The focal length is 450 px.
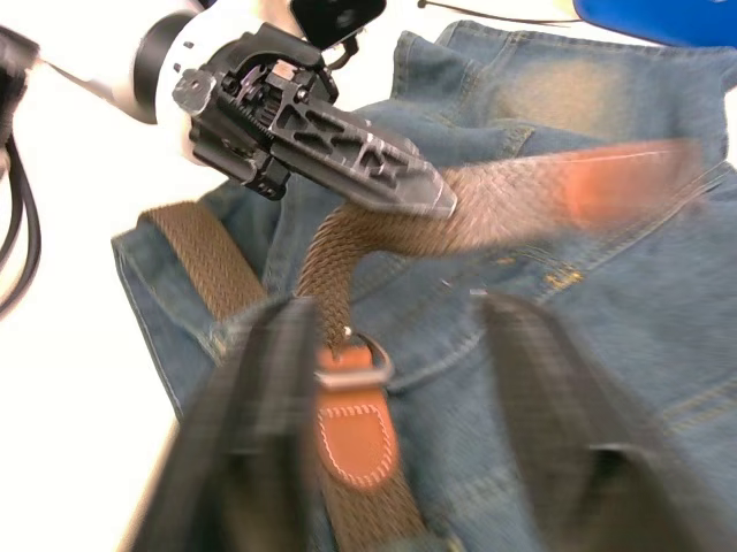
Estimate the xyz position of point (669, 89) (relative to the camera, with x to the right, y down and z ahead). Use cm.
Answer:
(23.9, -14.7, 35.5)

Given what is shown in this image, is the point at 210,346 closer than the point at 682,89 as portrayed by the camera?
Yes

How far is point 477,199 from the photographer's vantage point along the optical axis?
0.16m

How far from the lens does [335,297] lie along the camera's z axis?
0.16m

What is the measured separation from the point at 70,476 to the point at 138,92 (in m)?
0.19

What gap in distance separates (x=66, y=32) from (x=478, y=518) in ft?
0.83

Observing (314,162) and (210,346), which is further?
(210,346)

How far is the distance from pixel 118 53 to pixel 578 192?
0.18 meters

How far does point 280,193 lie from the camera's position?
185 mm

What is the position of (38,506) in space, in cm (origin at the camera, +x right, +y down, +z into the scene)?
(-15.8, 11.2, 21.3)

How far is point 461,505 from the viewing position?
6.96 inches

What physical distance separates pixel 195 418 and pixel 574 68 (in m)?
0.45

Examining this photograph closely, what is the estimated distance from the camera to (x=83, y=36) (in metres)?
0.18

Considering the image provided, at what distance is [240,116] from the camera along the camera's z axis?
6.22 inches

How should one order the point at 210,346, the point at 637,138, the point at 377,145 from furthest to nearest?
the point at 637,138
the point at 210,346
the point at 377,145

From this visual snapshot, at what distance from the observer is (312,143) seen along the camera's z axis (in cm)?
16.2

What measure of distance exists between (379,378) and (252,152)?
9.6 centimetres

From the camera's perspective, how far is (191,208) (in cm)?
24.7

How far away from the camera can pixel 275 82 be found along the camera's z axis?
0.529ft

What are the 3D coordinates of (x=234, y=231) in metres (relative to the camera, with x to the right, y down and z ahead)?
(-0.081, -0.025, 0.270)

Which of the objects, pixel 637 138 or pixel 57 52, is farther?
pixel 637 138

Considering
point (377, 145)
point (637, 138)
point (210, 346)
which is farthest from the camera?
point (637, 138)
